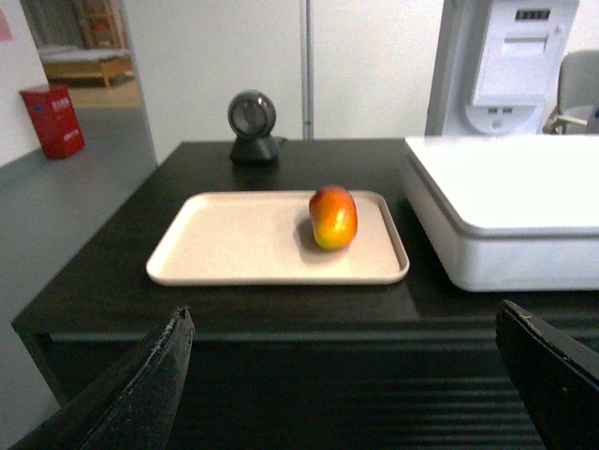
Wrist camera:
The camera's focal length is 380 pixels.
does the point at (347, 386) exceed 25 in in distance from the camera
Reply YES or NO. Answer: NO
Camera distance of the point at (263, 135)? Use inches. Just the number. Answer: 28.8
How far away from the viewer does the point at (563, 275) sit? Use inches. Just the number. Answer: 14.4
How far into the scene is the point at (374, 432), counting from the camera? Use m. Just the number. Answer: 0.425
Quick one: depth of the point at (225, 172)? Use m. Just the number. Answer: 0.706
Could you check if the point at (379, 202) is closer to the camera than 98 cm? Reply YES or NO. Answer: YES
